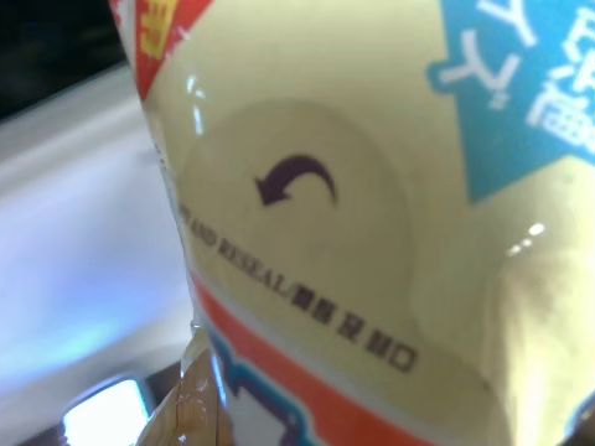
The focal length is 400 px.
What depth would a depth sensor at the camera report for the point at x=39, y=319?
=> Approximately 49.0 centimetres.
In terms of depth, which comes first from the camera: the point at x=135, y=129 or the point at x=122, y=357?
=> The point at x=135, y=129.
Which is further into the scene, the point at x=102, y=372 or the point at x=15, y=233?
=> The point at x=102, y=372.
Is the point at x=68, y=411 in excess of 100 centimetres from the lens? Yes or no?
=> No.
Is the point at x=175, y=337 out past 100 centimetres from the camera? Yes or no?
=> No.
